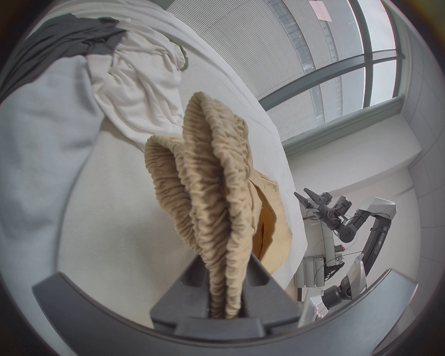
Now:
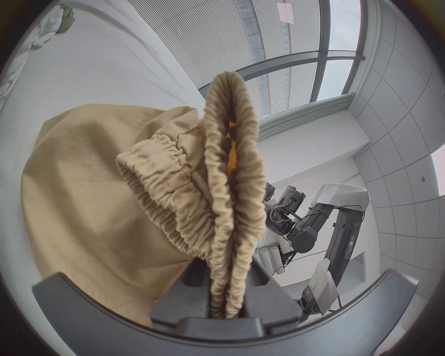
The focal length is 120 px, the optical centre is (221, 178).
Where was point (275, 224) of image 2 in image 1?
[330, 220]
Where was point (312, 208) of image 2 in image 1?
[356, 213]
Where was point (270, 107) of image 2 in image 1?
[324, 116]
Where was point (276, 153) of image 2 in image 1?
[331, 162]
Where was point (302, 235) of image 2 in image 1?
[346, 229]
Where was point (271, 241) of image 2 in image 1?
[318, 252]
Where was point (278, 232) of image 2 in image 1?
[331, 227]
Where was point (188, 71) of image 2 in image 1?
[248, 88]
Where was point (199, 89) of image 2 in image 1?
[258, 102]
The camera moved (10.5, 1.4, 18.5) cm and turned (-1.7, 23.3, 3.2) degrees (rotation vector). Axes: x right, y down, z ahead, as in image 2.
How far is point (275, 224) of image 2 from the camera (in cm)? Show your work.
Same point in image 1: (330, 220)
Lens distortion: too large to triangulate
Depth: about 25.5 cm
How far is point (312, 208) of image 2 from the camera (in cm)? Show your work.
Same point in image 1: (356, 213)
Lens distortion: too large to triangulate
Depth: about 24.0 cm
